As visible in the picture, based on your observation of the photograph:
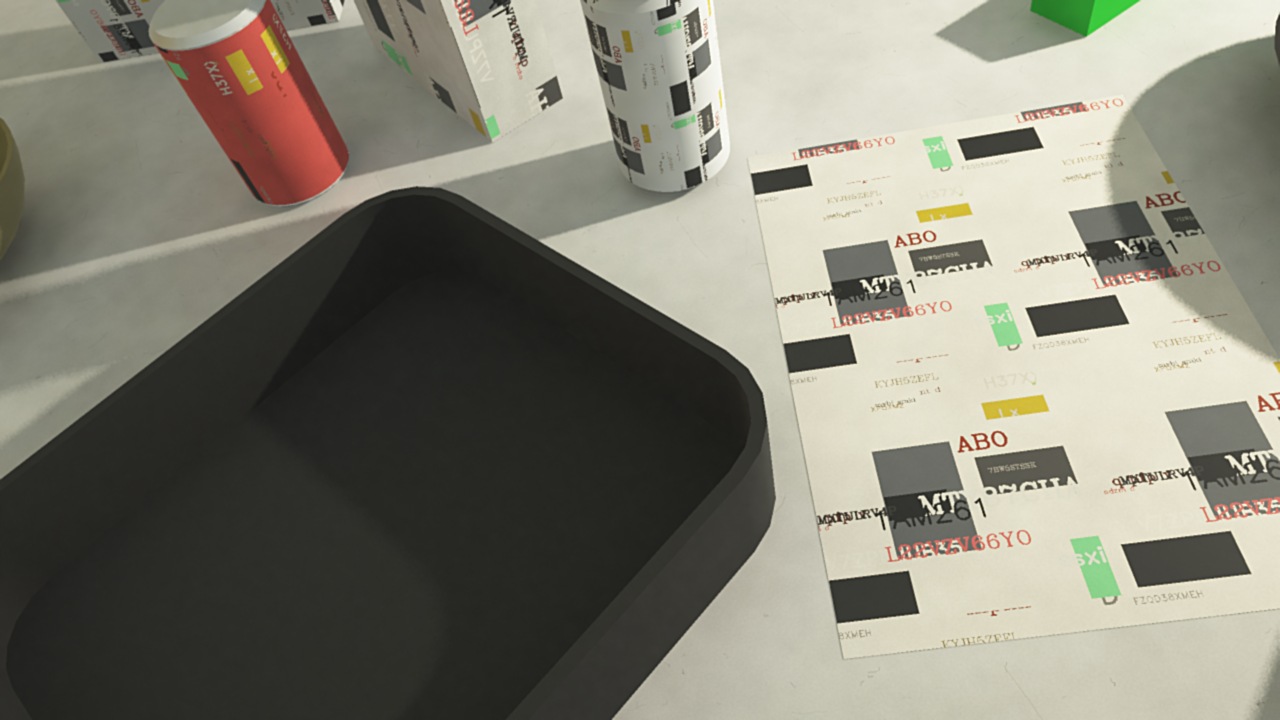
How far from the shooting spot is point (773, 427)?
44.2cm

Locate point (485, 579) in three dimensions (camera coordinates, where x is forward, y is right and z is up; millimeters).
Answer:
(416, -67, -95)

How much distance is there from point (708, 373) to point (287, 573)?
0.692 ft

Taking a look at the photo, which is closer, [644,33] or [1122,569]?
[1122,569]

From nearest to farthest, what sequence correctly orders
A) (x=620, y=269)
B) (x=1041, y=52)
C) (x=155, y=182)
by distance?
(x=620, y=269)
(x=1041, y=52)
(x=155, y=182)

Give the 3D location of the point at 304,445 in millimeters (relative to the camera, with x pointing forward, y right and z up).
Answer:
(478, -167, -43)

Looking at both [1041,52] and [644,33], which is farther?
[1041,52]

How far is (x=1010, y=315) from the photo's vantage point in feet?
1.50

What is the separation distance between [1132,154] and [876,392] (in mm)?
205

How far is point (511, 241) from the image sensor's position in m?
0.46

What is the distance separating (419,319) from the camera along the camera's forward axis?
1.696 feet

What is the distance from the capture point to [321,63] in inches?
27.25

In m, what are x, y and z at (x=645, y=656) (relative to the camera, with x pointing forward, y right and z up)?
(0.369, 0.002, -0.114)

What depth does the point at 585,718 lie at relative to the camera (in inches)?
13.90

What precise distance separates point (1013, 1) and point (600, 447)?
0.40 metres

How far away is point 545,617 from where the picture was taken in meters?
0.40

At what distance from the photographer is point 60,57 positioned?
2.496 ft

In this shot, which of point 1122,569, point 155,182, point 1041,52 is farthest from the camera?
point 155,182

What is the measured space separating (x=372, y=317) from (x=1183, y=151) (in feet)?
1.44

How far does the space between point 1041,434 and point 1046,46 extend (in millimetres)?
276

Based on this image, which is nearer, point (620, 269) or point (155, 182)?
point (620, 269)

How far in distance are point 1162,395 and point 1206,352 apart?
1.27 inches

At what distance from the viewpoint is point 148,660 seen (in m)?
0.42
